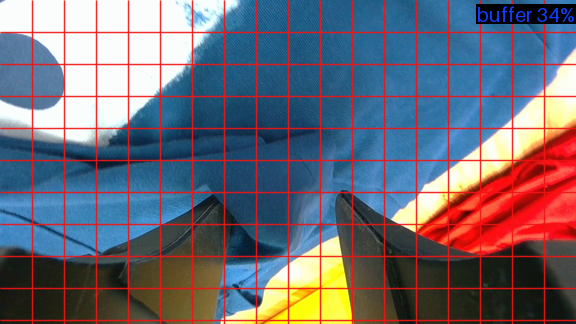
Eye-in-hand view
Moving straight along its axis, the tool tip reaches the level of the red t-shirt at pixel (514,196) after forty-five millimetres.
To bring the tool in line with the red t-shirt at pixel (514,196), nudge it right.
